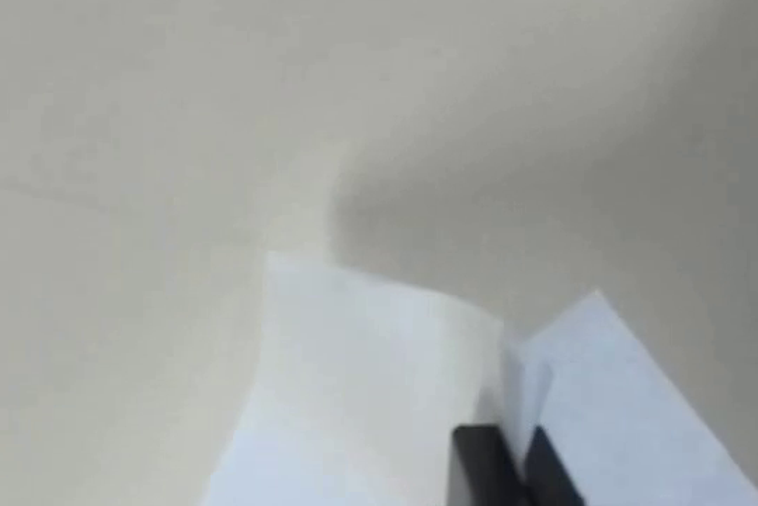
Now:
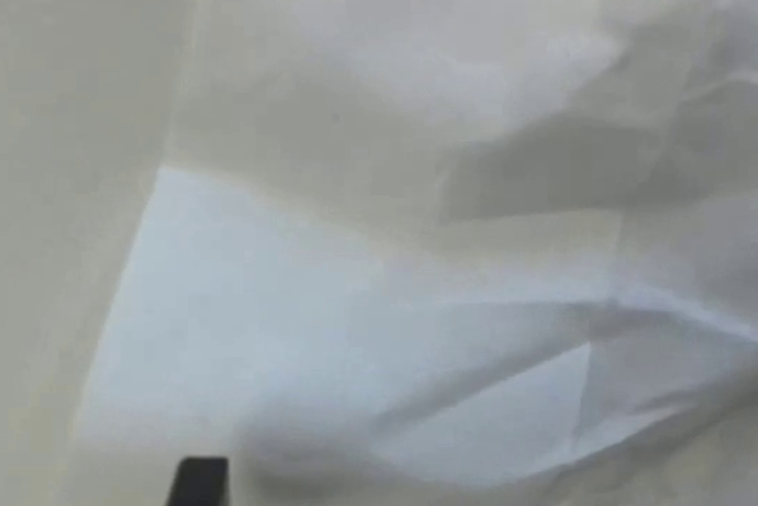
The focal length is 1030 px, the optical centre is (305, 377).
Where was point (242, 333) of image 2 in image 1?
[521, 270]
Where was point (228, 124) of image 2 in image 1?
[480, 104]
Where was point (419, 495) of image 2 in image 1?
[699, 367]
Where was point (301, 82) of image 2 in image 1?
[537, 51]
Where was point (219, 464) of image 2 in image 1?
on the gripper
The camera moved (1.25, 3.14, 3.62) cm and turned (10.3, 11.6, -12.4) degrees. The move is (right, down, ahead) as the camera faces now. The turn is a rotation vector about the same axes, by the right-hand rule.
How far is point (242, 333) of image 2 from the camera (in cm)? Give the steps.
Match in image 1: (521, 270)
Lens distortion: small
With the camera's turn undone = (521, 270) rotated by (-10.3, -11.6, 12.4) degrees = (308, 481)
Disparity in y = 481 - 333 = 148 px
Pixels from centre = 481 - 377 = 104 px
Depth = (focal length * move down - pixels from centre * move ahead) / disparity = (1030 * 3.14 - 104 * 3.62) / 148 = (3234.2 - 376.48) / 148 = 2857.72 / 148 = 19.3 cm
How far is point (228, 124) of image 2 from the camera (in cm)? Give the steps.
Match in image 1: (480, 104)
Lens distortion: small
With the camera's turn undone = (480, 104) rotated by (-10.3, -11.6, 12.4) degrees = (301, 317)
Disparity in y = 317 - 124 = 193 px
Pixels from centre = 317 - 377 = -60 px
Depth = (focal length * move down - pixels from centre * move ahead) / disparity = (1030 * 3.14 - (-60) * 3.62) / 193 = (3234.2 - (-217.2)) / 193 = 3451.4 / 193 = 17.9 cm
